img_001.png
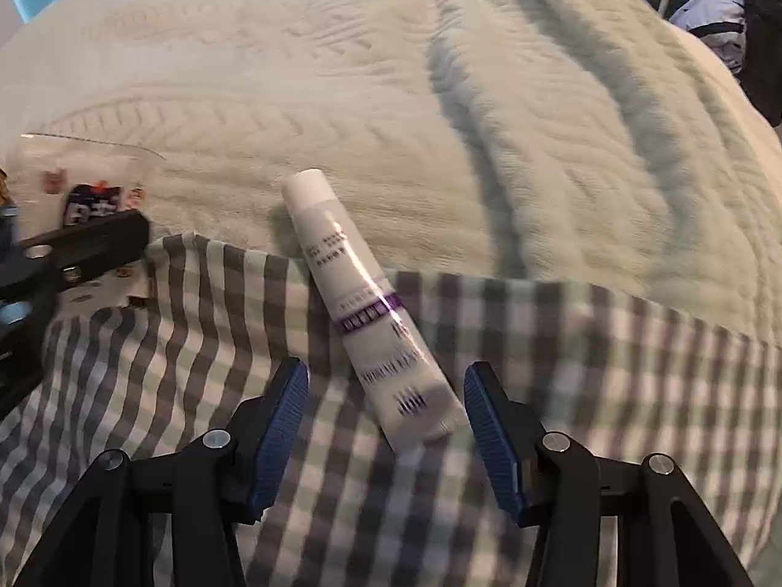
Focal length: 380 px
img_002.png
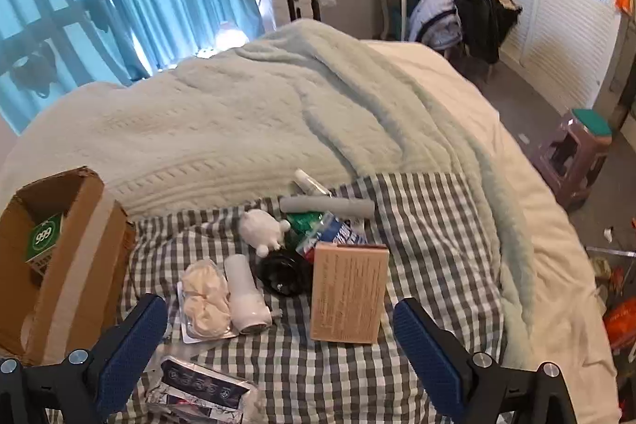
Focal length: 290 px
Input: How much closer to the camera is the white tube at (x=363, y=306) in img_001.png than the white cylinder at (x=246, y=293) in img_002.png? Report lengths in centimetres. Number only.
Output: 19.0
